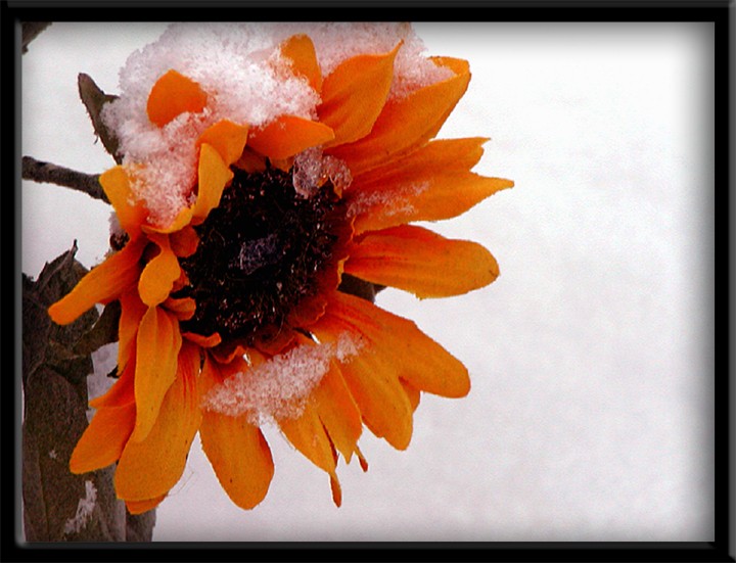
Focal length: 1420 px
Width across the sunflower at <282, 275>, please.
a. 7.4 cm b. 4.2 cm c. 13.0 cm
c
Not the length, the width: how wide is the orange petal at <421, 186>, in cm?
1.7 cm
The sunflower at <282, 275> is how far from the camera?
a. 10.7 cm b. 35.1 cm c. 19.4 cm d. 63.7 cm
b
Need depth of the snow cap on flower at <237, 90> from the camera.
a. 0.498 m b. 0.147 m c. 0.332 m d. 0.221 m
c
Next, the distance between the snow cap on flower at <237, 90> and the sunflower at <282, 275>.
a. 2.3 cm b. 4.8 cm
b
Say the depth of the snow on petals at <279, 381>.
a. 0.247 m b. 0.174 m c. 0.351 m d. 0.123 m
c
